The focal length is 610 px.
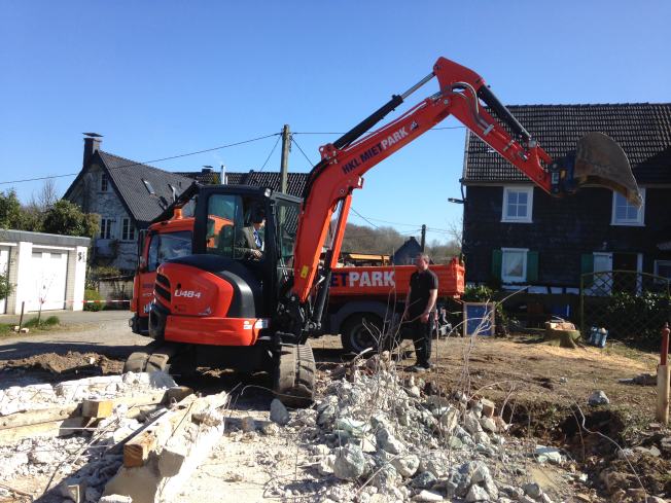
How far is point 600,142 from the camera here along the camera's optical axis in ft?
22.4

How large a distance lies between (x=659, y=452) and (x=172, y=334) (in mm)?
5297

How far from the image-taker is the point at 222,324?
698 centimetres

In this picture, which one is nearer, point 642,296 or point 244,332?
point 244,332

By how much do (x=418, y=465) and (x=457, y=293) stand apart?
251 inches

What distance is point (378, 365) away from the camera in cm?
636

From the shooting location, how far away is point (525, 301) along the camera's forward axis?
59.7 feet

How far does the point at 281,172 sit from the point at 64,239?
896 cm

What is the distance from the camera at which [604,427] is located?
6.83 m

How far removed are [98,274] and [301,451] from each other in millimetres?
25880

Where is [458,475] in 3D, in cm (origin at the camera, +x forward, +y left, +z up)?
(469, -95, -173)

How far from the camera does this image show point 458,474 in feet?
15.4

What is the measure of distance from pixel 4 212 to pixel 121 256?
9.99m

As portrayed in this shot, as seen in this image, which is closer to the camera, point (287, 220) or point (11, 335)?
point (287, 220)

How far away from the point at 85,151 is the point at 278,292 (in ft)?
101

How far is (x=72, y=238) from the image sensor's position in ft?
76.8

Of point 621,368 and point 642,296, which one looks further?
point 642,296

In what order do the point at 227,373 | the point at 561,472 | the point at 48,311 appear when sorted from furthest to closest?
the point at 48,311 → the point at 227,373 → the point at 561,472

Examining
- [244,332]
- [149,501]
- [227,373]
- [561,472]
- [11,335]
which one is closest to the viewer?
[149,501]

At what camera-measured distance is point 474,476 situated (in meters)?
4.61

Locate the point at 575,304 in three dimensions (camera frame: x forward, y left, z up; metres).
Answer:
(17.27, -6.81, -1.52)

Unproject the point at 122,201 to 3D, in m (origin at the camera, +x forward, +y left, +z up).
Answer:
(32.84, 11.46, 2.72)

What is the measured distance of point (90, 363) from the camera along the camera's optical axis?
32.4ft
